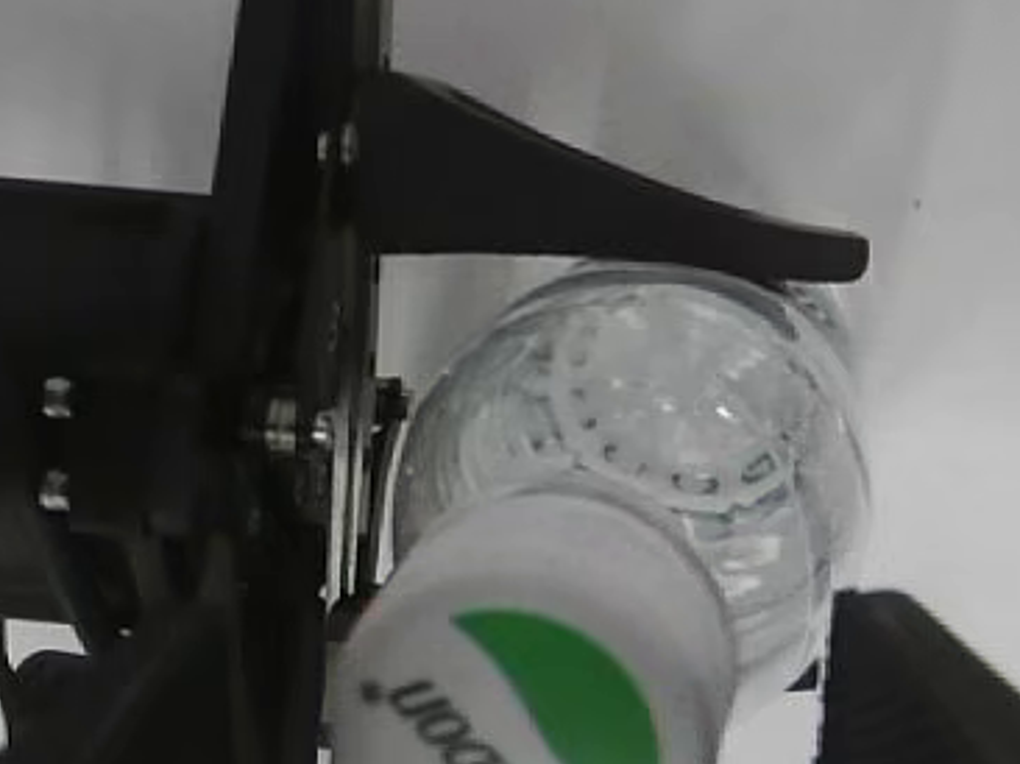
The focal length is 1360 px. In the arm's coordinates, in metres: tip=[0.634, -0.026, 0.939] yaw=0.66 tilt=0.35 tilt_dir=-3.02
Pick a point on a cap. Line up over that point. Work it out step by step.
Cap: at (533, 740)
Where the gripper would land: (531, 699)
Offset right in the image ≈ 0.005 m
Offset up in the image ≈ 0.005 m (measured in the arm's xy plane; from this camera angle, the point appears below the landing spot)
Image right, in the arm's axes = (cos(yaw), sin(yaw)) = (cos(0.66), sin(0.66)) = (0.790, 0.613)
Image up, in the arm's axes = (-sin(yaw), cos(yaw)) = (-0.613, 0.790)
Move = offset right × image right + offset up × image up = 0.005 × (0.790, 0.613) + 0.005 × (-0.613, 0.790) = (0.001, 0.007) m
Target = tip + move = (0.634, -0.026) + (0.001, 0.007) = (0.635, -0.019) m
Distance to move = √(0.001² + 0.007²) = 0.007 m
Lined up before the move (within 0.02 m)? 0.007 < 0.02, so yes
